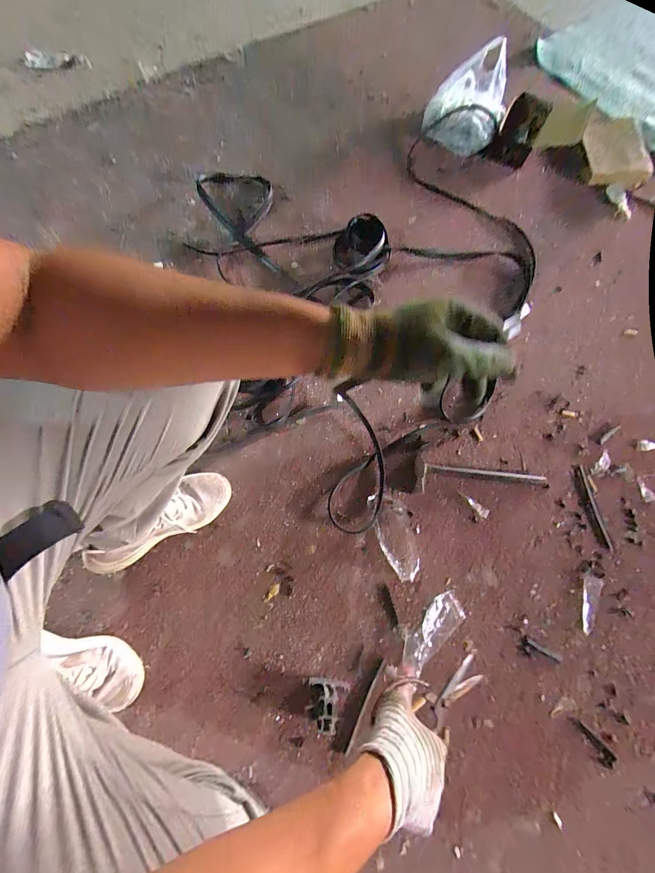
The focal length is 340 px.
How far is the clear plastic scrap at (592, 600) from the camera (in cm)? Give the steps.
Edges: (589, 572), (587, 636)
Real span ~ 13.0 cm
Span in pixels = sqrt((589 - 587)**2 + (636 - 572)**2) = 64 px
Depth = focal length * real span / span in pixels = 340 * 13.0 / 64 = 69.1 cm
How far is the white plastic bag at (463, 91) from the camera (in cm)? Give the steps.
Edges: (506, 38), (436, 144)
Real span ~ 40.2 cm
Span in pixels = sqrt((506 - 436)**2 + (144 - 38)**2) = 127 px
Depth = focal length * real span / span in pixels = 340 * 40.2 / 127 = 107.6 cm
